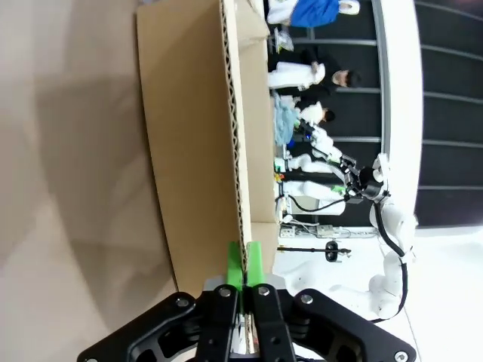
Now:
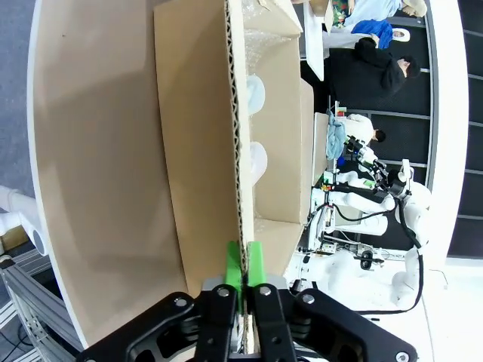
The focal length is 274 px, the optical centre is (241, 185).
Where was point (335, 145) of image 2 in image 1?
[284, 130]
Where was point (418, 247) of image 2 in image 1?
[401, 255]
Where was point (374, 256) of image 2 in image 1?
[340, 246]
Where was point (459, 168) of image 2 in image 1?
[416, 140]
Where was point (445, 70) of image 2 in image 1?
[395, 42]
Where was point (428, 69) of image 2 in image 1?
[375, 42]
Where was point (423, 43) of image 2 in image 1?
[368, 15]
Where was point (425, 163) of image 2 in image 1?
[379, 136]
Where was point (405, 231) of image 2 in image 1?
[384, 239]
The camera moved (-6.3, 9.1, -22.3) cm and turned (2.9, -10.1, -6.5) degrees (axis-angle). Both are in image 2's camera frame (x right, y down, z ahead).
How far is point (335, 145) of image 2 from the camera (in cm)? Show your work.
Match in image 1: (284, 130)
Lens distortion: too large to triangulate
Estimated depth ≈ 291.5 cm
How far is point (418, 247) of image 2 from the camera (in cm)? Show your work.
Match in image 1: (401, 255)
Lens distortion: too large to triangulate
Estimated depth ≈ 88.2 cm
